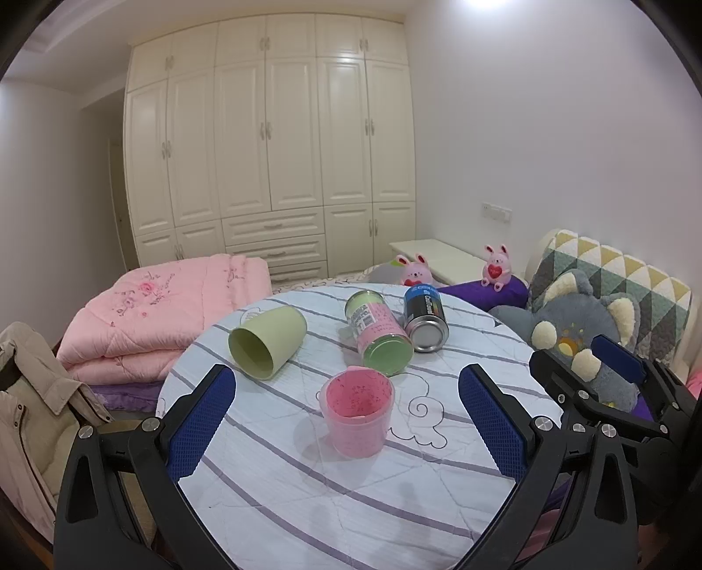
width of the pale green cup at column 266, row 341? Approximately 69 millimeters
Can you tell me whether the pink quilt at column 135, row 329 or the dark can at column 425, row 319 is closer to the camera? The dark can
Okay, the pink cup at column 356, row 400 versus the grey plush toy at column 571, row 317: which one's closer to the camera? The pink cup
